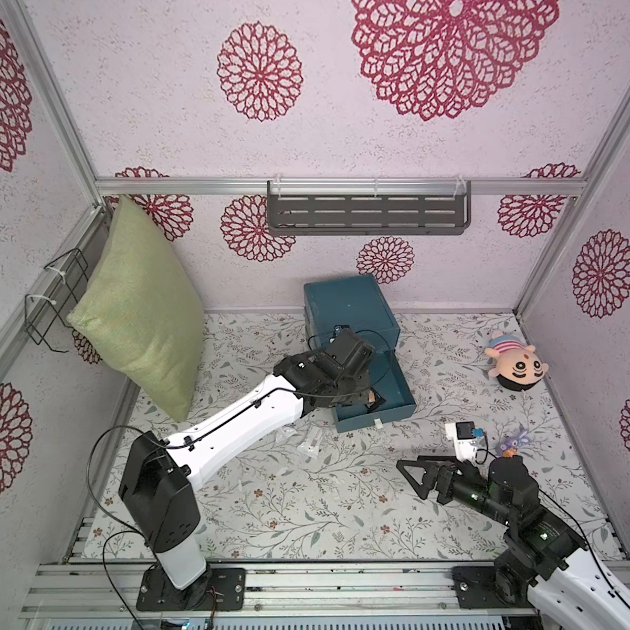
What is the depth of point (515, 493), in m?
0.589
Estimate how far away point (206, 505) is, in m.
0.863
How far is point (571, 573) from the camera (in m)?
0.541
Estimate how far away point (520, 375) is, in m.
0.994
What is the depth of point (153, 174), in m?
0.945
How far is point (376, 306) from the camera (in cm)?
94.6
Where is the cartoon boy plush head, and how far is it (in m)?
(519, 367), 0.997 m
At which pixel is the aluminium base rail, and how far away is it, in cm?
(420, 590), 76.6 cm
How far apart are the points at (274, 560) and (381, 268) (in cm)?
82.5
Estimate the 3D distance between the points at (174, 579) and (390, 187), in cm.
91.5
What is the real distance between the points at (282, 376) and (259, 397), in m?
0.049
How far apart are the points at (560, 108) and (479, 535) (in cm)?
93.2
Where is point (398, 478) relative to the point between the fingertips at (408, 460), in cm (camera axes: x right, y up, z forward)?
0.9, -7.8, 13.4
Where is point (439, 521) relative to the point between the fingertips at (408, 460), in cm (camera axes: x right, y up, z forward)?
8.3, -15.0, 7.0
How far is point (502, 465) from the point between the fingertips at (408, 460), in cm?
19.6
